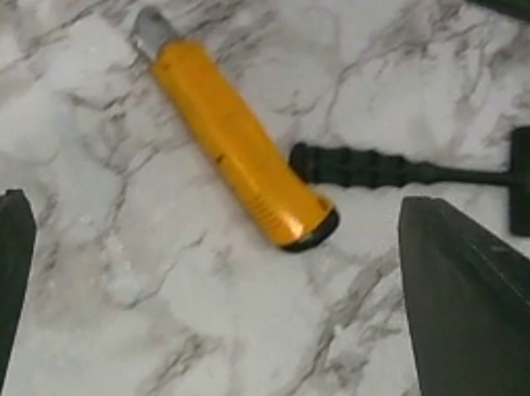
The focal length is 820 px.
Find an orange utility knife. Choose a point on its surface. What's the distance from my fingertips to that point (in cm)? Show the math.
Where the fingertips would meet: at (220, 219), depth ≈ 14.9 cm
Orange utility knife: at (288, 211), depth ≈ 39.6 cm
Ahead = object depth - fingertip depth = 39.6 - 14.9 = 24.7 cm
Right of the fingertips ≈ 2.2 cm
Down from the fingertips ≈ 2.7 cm
Distance = √(ahead² + right² + down²) = √(24.7² + 2.2² + 2.7²) = 24.9 cm
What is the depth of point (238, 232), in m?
0.407
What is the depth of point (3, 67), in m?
0.341
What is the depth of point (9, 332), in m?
0.139
